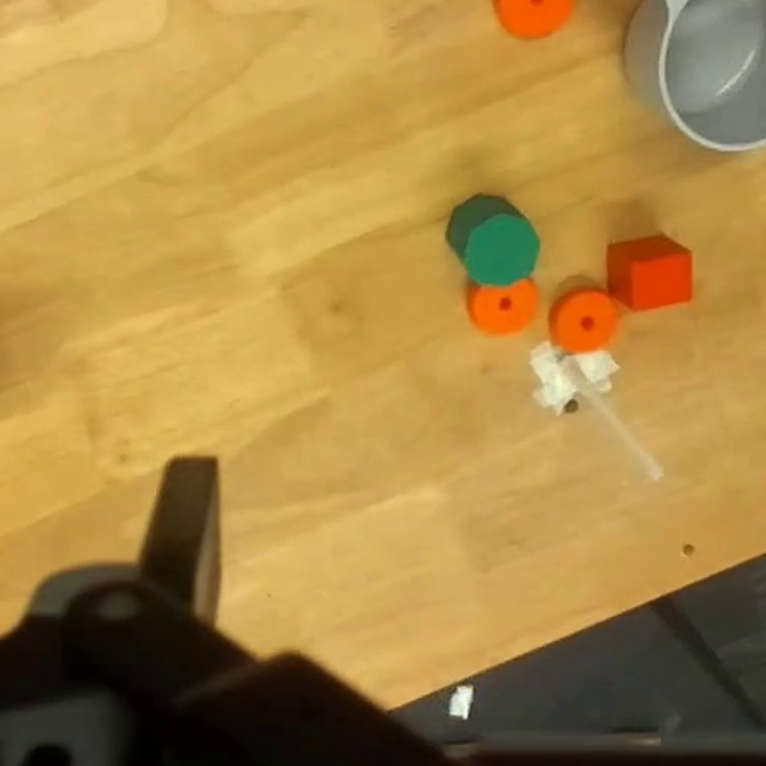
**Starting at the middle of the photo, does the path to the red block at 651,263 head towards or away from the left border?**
Away from

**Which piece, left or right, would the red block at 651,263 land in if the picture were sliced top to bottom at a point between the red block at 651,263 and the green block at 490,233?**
Right

